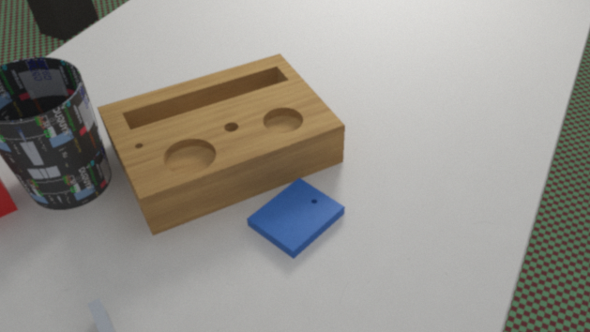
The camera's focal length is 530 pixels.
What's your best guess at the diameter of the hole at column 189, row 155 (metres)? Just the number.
0.051
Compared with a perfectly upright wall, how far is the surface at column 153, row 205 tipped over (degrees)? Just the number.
0
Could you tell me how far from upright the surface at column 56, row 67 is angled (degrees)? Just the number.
1
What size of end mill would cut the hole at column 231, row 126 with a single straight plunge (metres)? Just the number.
0.015
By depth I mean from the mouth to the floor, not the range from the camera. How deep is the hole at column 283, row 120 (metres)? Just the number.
0.011
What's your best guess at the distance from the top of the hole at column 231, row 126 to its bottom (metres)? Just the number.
0.011
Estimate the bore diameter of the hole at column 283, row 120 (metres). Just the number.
0.043
